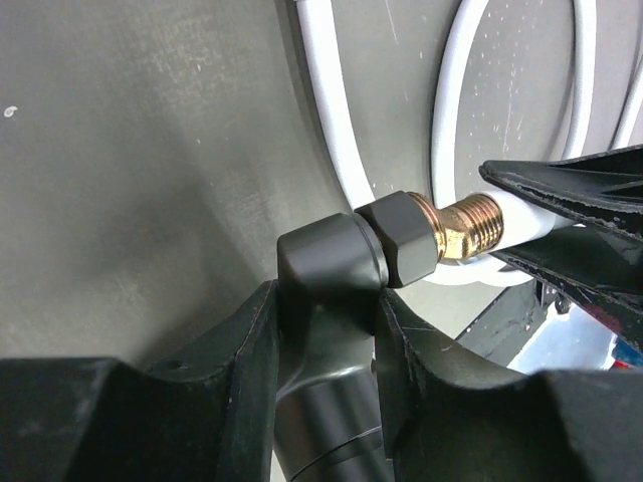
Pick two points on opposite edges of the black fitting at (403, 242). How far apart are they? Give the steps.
Real size ~ 2.7 cm
Edges: (383, 198), (419, 278)
Apparent size = sqrt((419 - 383)**2 + (278 - 198)**2) = 88 px
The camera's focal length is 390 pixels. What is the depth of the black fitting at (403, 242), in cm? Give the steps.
Depth = focal length * real size / apparent size = 390 * 2.7 / 88 = 12.0 cm
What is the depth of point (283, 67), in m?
0.173
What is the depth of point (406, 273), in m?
0.118
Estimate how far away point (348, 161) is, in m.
0.195
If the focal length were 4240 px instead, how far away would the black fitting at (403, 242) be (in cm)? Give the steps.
Depth = focal length * real size / apparent size = 4240 * 2.7 / 88 = 130.1 cm
